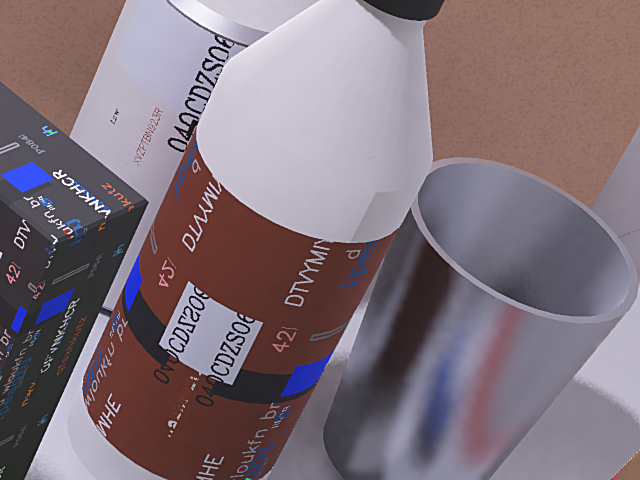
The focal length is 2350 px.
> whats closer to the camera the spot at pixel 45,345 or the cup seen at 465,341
spot at pixel 45,345
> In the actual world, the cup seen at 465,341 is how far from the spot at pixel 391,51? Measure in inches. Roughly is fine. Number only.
4
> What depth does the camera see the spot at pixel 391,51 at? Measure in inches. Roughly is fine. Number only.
26
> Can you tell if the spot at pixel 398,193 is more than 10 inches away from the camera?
Yep
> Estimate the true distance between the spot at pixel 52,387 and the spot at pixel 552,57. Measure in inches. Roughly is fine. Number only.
13
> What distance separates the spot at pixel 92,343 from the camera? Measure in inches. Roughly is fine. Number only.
31
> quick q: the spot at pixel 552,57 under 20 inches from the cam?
Nope
